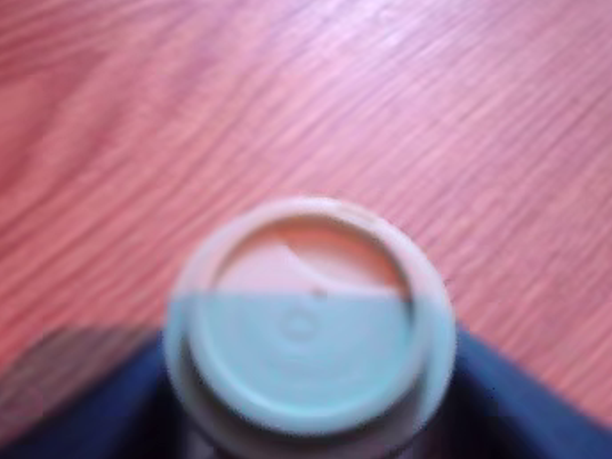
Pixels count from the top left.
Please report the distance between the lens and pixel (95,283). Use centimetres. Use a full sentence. As far as I can tell, pixel (95,283) is 14.7 cm from the camera.
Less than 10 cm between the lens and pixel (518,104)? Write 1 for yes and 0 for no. 0
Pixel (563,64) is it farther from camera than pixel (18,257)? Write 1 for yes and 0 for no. 1
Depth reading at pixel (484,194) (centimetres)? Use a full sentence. Measured from the camera, pixel (484,194) is 16.0 cm away.
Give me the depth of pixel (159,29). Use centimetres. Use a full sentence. Looking through the camera, pixel (159,29) is about 18.1 cm away.
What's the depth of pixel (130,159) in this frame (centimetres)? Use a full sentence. Relative to the camera, pixel (130,159) sits at a depth of 16.2 cm.
